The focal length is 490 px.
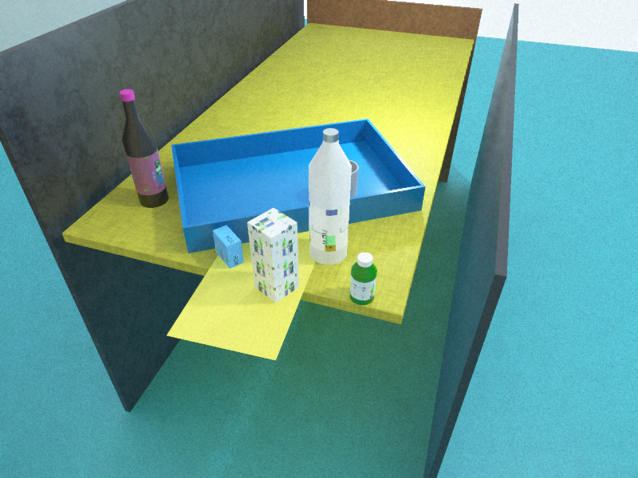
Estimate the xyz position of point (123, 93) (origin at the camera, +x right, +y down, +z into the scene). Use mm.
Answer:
(-445, -331, 1104)

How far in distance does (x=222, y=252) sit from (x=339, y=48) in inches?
58.95

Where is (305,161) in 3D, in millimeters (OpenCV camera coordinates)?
(-39, -233, 1455)

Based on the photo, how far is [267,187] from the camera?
1.345 meters

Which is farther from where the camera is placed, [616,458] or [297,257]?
[616,458]

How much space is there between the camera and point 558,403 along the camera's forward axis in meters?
1.750

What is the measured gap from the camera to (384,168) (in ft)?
4.677

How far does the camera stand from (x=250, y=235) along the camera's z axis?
95.6 cm

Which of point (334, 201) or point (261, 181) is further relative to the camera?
point (261, 181)

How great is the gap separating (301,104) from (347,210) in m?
0.857

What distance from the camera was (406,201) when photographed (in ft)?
4.050

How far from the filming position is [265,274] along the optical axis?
98.5cm

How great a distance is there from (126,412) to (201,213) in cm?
90.5

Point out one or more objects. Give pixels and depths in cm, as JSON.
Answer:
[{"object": "bottle", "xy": [328, 201], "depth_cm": 99.4}, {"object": "box", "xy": [274, 254], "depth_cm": 93.4}]

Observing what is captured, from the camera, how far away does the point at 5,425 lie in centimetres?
167.7

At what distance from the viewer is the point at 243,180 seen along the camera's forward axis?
1.373 metres

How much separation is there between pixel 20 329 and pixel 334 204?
1.672m
